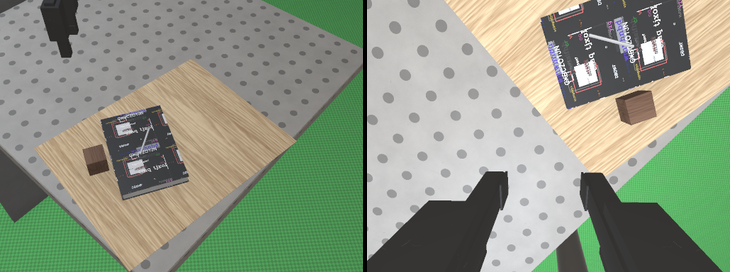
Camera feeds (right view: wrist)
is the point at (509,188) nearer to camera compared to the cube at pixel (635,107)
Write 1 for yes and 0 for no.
0

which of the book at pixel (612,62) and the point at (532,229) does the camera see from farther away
point at (532,229)

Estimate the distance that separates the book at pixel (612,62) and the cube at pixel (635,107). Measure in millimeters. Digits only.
68

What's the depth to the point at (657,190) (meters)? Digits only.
1.216

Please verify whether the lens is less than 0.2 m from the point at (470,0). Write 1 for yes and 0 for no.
0

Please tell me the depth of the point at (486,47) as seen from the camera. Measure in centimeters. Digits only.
26.6

